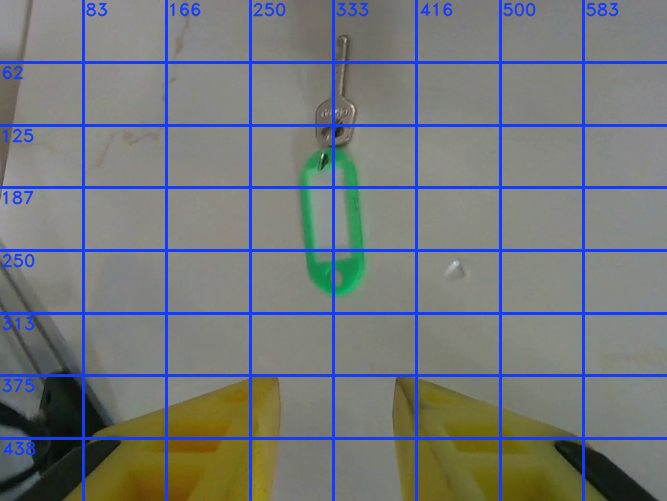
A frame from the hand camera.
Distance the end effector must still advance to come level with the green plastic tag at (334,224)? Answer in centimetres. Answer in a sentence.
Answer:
The remaining forward travel before the fingers are even with the green plastic tag at (334,224) is 6 cm.
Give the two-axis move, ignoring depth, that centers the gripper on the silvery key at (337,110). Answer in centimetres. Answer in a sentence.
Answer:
The end effector points straight at the silvery key at (337,110) after shifting 0 cm left and 5 cm up.
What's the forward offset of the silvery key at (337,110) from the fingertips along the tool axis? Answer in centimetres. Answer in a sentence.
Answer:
The fingertips would come level with the silvery key at (337,110) after a forward move of 7 cm.
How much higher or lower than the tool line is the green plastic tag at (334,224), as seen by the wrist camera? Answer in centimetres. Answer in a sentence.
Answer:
Relative to where the jaws point in the wrist view, the green plastic tag at (334,224) is 2 cm up.
